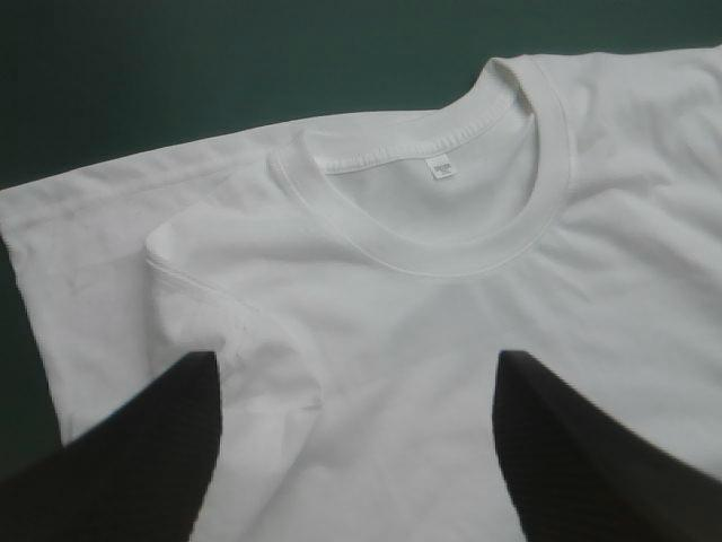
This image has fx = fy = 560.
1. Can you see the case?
no
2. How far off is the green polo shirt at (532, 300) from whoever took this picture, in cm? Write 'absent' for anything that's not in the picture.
absent
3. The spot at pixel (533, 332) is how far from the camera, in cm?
33.0 centimetres
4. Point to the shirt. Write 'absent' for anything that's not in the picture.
(451, 338)
